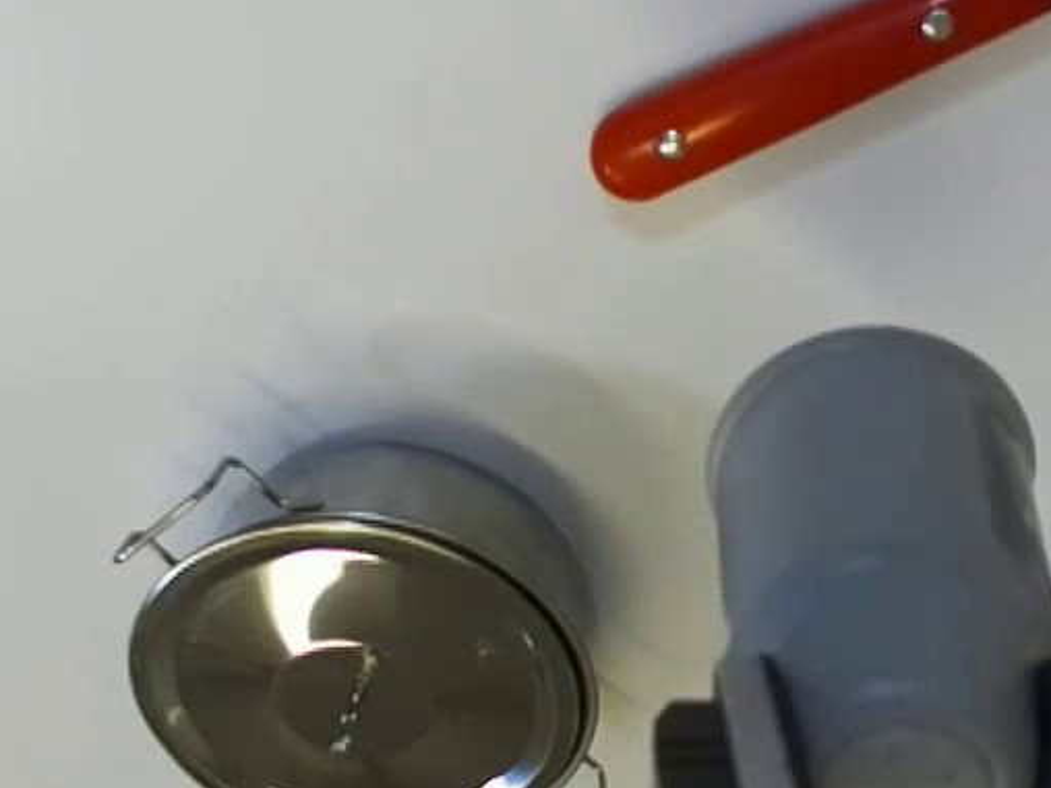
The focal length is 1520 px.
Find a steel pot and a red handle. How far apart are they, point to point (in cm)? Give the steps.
Steel pot: at (365, 683), depth ≈ 33.1 cm
Red handle: at (834, 63), depth ≈ 26.8 cm
Difference in the image plane ≈ 14.7 cm
Depth difference = 33.1 − 26.8 = 6.3 cm
Straight-line distance = √(difference in the image plane² + depth difference²) = √(14.7² + 6.3²) = 16.0 cm
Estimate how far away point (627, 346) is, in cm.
32.0
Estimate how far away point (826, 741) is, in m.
0.165
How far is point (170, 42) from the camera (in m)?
0.283
